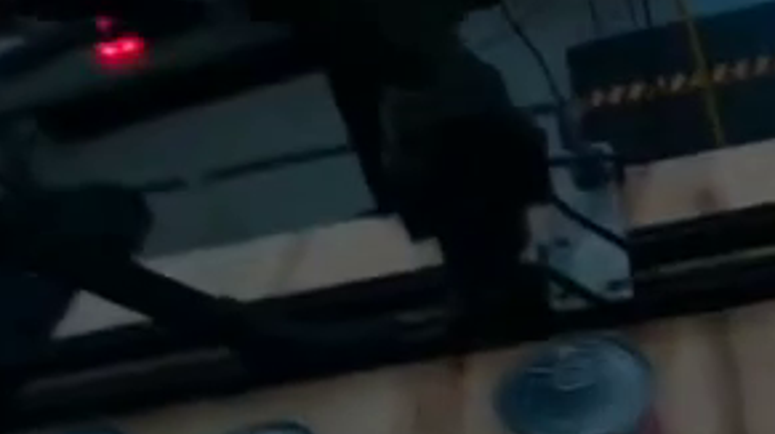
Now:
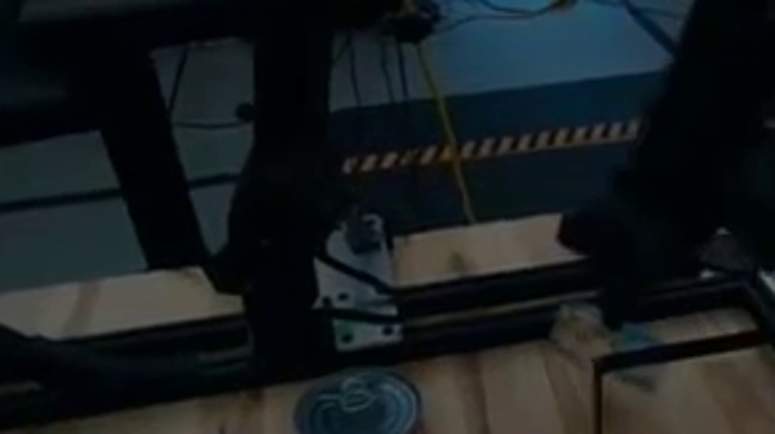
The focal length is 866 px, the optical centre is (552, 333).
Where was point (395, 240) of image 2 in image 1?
[628, 172]
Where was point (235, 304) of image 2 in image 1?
[438, 256]
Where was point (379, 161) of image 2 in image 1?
[626, 92]
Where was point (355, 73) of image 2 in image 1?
out of view
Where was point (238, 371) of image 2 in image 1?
[440, 335]
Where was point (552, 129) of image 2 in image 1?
out of view
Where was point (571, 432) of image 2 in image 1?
out of view
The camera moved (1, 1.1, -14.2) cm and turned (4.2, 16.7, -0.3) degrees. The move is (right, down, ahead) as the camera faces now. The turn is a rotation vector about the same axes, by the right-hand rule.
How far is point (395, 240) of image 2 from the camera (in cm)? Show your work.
In image 1: (628, 172)
Lens distortion: small
Without the rotation = (628, 172) rotated by (-4.2, -16.7, 0.3) degrees = (374, 235)
Disparity in x = 374 − 395 = -21 px
Pixels from centre = 374 − 552 = -178 px
Depth = (focal length × move right − pixels from centre × move ahead) / disparity = (866 × 1 − (-178) × (-14.2)) / (-21) = (866 − 2527.6) / (-21) = -1661.6 / (-21) = 79.1 cm
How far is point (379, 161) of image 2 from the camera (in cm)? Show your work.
In image 1: (626, 92)
Lens distortion: small
Without the rotation = (626, 92) rotated by (-4.2, -16.7, 0.3) degrees = (373, 156)
Disparity in x = 373 − 379 = -6 px, too small to triangulate
Depth ≈ 272.7 cm
